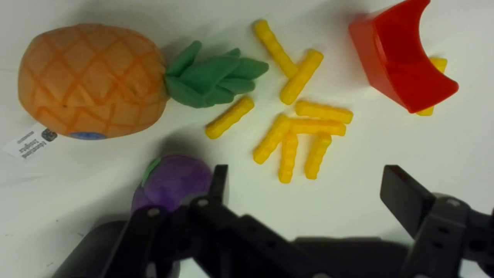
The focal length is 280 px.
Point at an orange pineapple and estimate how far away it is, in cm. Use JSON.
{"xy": [93, 81], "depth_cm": 17.7}
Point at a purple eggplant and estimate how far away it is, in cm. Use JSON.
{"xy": [175, 179], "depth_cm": 23.1}
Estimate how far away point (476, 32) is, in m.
0.252
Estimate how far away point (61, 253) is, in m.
0.320
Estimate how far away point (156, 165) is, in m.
0.241
